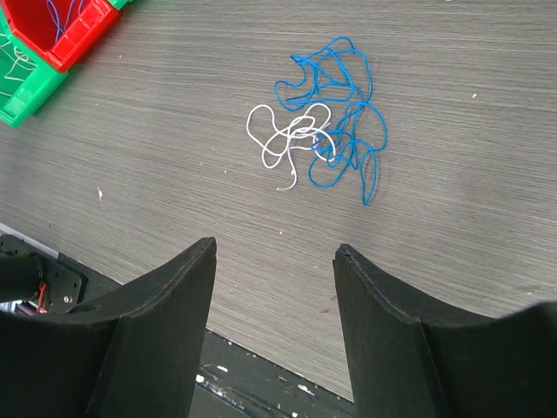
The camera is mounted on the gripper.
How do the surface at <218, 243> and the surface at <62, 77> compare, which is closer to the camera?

surface at <218, 243>

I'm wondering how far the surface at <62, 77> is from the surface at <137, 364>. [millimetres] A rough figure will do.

541

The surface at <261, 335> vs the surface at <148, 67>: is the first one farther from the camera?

no

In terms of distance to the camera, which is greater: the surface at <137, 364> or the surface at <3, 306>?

surface at <3, 306>

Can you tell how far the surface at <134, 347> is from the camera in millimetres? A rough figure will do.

69

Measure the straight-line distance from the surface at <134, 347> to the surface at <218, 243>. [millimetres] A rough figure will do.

311

